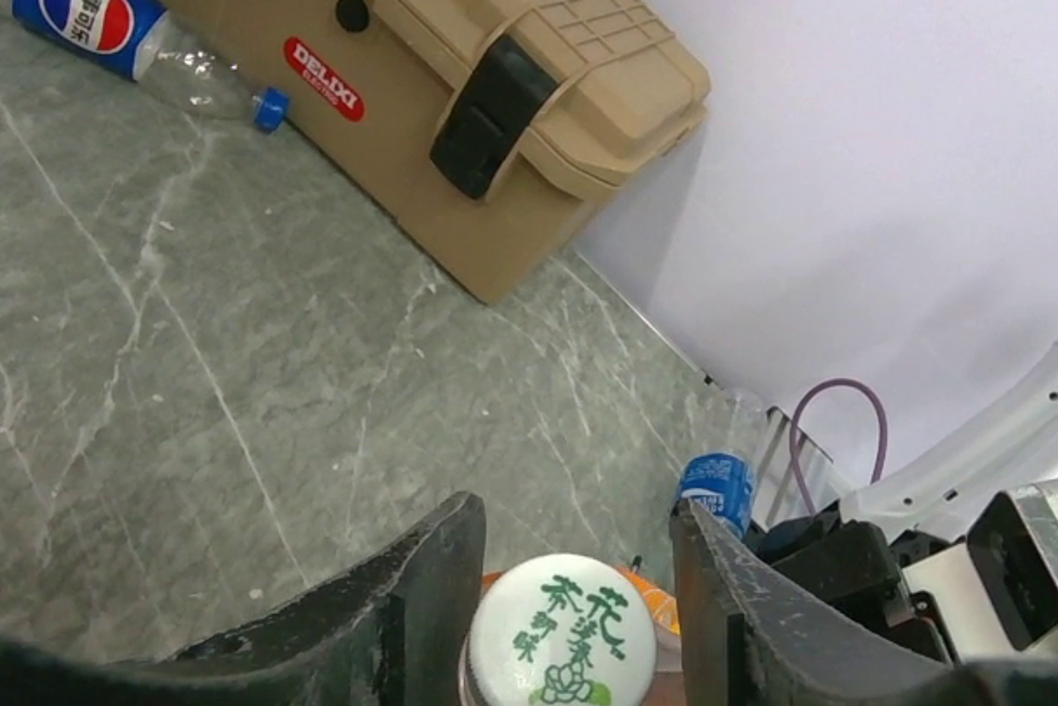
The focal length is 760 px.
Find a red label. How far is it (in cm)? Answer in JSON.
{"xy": [305, 61], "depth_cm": 57.2}
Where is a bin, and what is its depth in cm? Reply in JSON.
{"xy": [490, 108], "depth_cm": 50.6}
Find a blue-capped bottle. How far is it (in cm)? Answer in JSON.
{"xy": [178, 70], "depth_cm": 54.4}
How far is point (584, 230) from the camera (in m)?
0.82
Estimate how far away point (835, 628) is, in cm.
8.6
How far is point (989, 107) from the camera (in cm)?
61.9
